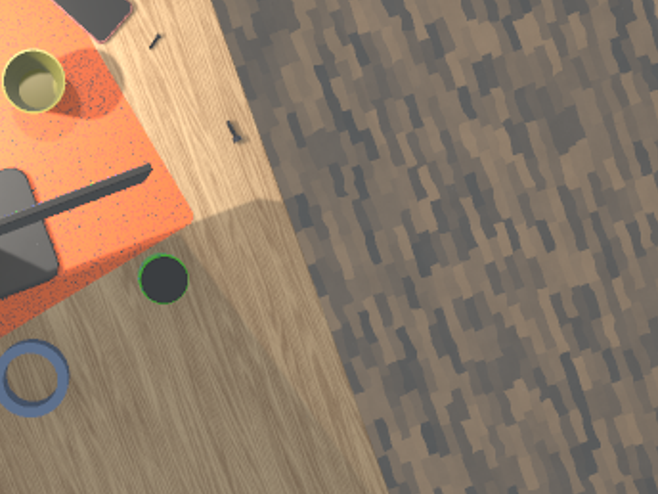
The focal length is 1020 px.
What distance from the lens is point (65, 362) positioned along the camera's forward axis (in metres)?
1.39

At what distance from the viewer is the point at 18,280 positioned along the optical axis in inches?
54.52

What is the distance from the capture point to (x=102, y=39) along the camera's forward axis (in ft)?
4.60

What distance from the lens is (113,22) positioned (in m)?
1.41

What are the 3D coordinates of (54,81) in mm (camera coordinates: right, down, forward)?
(-380, -233, 1395)

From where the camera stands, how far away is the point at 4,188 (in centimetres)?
137.8

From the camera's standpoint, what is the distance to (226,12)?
7.449ft

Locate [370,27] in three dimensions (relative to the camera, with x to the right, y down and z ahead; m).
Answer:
(0.082, -0.479, 2.337)

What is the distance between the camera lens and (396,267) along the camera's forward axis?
236.3cm

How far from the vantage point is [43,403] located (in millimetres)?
1373

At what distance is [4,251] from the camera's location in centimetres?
138.0
